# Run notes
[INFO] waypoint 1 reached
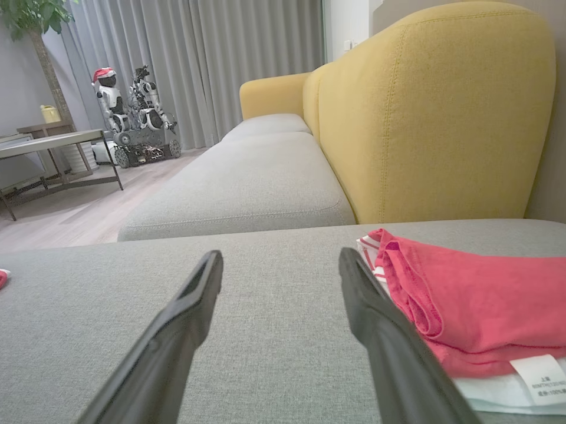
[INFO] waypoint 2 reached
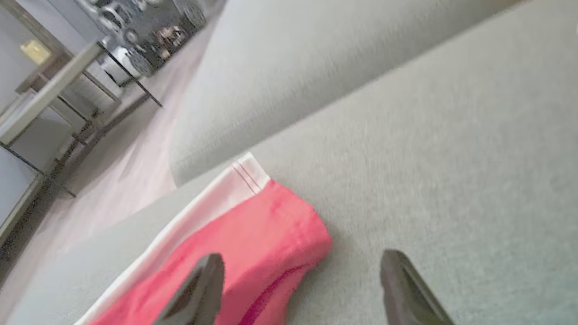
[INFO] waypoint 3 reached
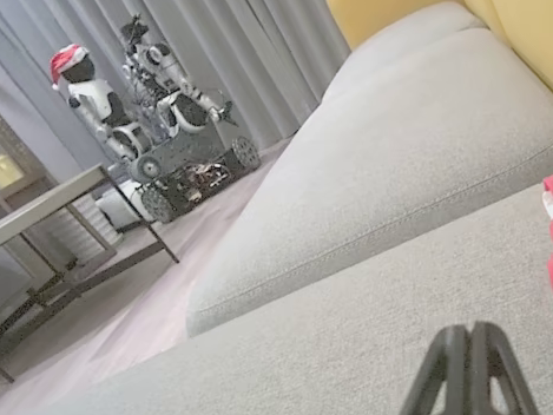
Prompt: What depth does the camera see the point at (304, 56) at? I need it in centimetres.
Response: 389.5 cm.

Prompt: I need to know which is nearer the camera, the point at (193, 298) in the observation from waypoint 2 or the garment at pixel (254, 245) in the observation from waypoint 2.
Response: The point at (193, 298) in the observation from waypoint 2.

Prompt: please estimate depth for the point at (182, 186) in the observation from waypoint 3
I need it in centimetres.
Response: 360.1 cm.

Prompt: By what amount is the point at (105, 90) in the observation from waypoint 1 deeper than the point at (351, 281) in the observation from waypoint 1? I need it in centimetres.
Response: 321.9 cm.

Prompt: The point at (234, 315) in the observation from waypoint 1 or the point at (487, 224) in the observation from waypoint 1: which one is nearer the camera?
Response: The point at (234, 315) in the observation from waypoint 1.

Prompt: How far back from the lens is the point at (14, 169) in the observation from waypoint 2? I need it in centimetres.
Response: 234.8 cm.

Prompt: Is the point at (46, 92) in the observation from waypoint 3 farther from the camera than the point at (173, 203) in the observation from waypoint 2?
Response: Yes.

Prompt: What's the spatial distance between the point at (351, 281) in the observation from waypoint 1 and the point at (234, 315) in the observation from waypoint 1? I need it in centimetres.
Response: 20.3 cm.

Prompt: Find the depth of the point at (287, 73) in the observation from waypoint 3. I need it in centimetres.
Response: 395.6 cm.

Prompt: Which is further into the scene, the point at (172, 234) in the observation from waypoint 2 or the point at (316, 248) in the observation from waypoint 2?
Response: The point at (172, 234) in the observation from waypoint 2.

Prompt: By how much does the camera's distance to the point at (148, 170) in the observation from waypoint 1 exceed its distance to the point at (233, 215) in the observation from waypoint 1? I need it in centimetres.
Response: 223.0 cm.

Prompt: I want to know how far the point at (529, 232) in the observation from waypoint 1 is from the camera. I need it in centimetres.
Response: 39.4 cm.

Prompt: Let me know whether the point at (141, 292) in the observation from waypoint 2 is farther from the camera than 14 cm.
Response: Yes.

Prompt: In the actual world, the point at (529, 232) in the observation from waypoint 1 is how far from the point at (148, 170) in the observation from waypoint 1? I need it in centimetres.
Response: 300.6 cm.

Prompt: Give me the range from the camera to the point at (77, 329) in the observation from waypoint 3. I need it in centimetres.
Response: 251.9 cm.

